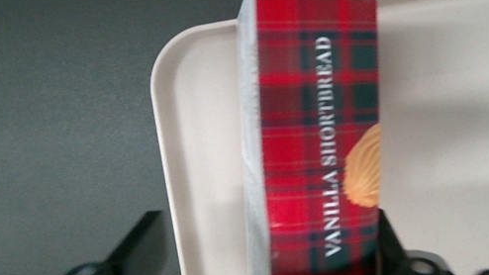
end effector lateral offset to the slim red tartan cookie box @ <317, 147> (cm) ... 2.0 right
